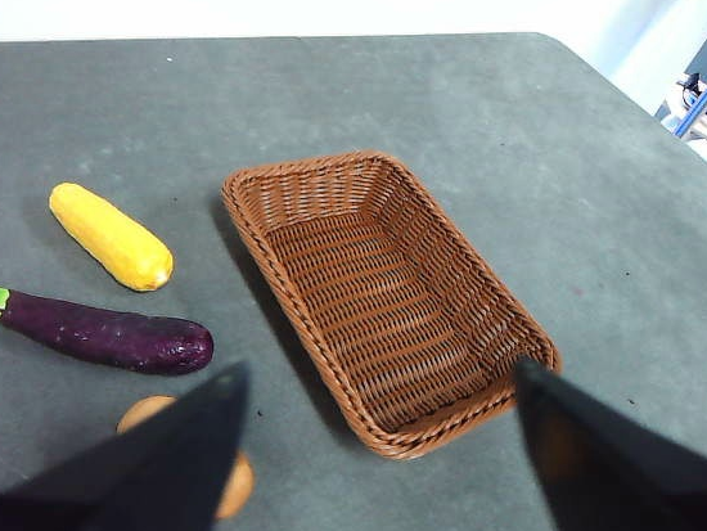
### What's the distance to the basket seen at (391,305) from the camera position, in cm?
About 54.2 centimeters.

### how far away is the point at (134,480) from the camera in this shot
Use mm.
84 millimeters from the camera.

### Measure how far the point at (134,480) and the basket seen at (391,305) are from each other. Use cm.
Roughly 46.3 centimeters.

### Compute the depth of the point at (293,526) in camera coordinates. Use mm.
That's 397 millimeters.

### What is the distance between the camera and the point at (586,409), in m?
0.100 meters or so.

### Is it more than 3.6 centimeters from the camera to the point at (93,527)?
Yes.

